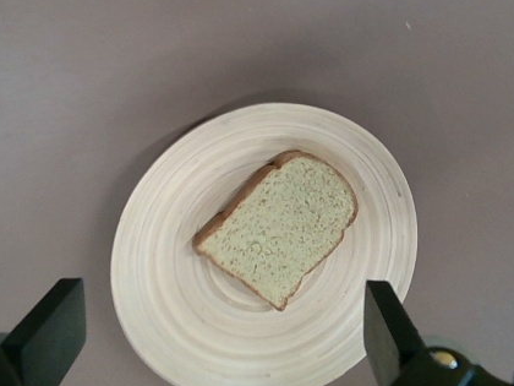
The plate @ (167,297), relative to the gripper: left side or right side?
Left.
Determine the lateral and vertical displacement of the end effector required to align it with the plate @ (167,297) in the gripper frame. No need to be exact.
Left: 3 inches, then down: 5 inches.
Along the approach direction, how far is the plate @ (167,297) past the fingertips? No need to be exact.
About 11 inches.
